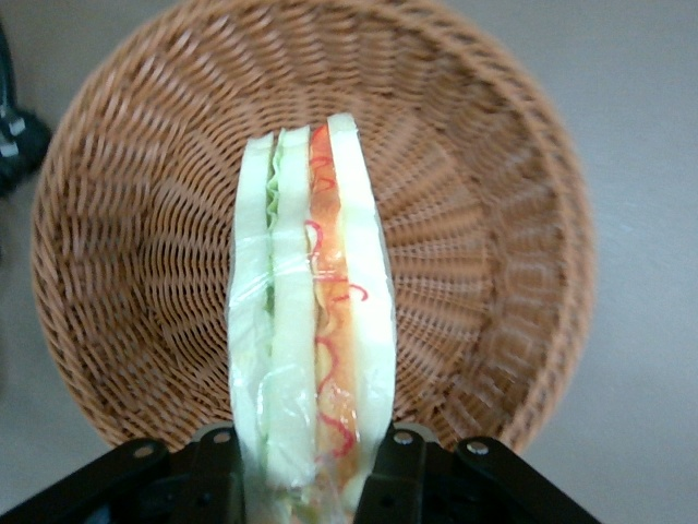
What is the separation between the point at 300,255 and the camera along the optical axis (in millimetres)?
138

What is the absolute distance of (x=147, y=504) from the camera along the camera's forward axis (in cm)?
10.3

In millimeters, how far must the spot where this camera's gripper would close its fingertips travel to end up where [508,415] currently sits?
114

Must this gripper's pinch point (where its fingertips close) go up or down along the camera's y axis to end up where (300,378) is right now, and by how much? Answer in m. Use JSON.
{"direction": "up", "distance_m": 0.021}

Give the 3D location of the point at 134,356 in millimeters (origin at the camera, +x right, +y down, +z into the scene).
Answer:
(-133, 54, 257)

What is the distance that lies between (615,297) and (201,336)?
0.262 m

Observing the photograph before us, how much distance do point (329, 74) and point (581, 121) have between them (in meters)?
0.152

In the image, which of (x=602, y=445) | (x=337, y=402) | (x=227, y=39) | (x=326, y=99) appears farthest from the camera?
(x=602, y=445)

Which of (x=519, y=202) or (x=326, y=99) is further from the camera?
(x=326, y=99)

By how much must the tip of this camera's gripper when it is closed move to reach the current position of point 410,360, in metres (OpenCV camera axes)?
(0.048, 0.005, 0.098)

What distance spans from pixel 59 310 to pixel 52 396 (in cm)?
10.7

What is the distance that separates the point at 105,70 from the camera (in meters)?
0.208

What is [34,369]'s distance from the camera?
11.50 inches

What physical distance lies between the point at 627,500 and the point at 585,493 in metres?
0.028

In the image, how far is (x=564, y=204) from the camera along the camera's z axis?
0.657ft

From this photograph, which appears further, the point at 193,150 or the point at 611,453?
the point at 611,453

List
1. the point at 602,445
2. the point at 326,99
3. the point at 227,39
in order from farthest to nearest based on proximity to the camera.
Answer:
the point at 602,445, the point at 326,99, the point at 227,39

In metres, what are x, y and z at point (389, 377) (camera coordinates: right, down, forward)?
(0.011, 0.032, 0.125)

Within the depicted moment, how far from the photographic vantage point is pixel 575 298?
0.678ft

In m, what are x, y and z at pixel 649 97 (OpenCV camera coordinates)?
(0.175, -0.100, 0.247)

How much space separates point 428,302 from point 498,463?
15.2 cm

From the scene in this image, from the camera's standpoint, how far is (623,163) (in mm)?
253

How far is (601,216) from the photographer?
25.8 centimetres

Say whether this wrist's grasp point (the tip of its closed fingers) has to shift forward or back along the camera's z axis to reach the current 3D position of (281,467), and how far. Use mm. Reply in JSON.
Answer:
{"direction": "back", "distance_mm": 52}

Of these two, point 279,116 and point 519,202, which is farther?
point 279,116

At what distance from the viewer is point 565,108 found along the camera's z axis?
25.1 centimetres

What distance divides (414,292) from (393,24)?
141 millimetres
